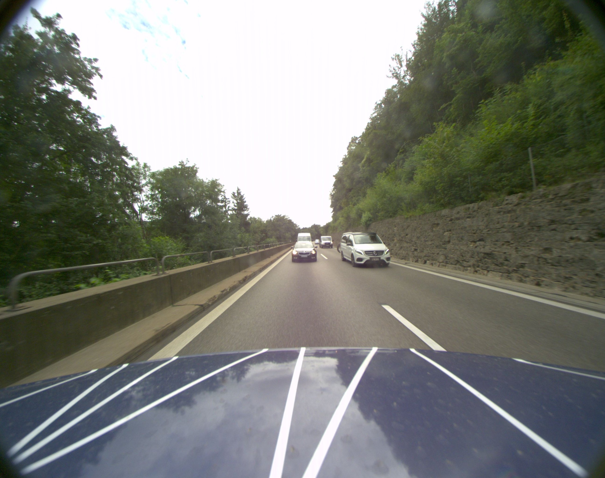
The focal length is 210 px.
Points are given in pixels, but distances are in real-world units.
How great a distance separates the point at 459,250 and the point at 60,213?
15.3 metres

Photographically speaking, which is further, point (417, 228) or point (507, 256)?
point (417, 228)

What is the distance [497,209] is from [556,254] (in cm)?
259

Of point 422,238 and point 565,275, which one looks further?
point 422,238

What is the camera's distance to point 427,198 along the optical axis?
12872 mm

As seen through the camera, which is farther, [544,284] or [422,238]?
[422,238]

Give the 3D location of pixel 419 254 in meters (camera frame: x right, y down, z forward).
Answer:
(6.43, 0.74, 11.79)

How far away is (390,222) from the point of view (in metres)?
17.4

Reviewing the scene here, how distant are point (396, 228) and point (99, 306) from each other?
1622cm

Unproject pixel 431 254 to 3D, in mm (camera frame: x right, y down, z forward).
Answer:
(6478, 644, 10784)

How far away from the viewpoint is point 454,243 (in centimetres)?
932

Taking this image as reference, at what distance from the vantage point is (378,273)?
9.81m

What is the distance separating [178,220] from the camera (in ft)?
80.9

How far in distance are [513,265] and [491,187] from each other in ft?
11.5

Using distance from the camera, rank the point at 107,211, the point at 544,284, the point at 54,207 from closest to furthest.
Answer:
the point at 544,284
the point at 54,207
the point at 107,211

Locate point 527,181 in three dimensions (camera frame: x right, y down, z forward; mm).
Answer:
(7666, -2039, 7264)

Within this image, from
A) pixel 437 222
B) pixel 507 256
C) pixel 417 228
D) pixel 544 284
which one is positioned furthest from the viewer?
pixel 417 228

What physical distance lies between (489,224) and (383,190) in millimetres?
12773

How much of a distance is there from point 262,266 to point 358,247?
230 inches

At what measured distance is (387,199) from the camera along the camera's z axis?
18.4 metres

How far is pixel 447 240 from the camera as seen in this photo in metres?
9.83

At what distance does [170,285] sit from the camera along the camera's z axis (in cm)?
479

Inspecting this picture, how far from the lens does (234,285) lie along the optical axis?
7.45m
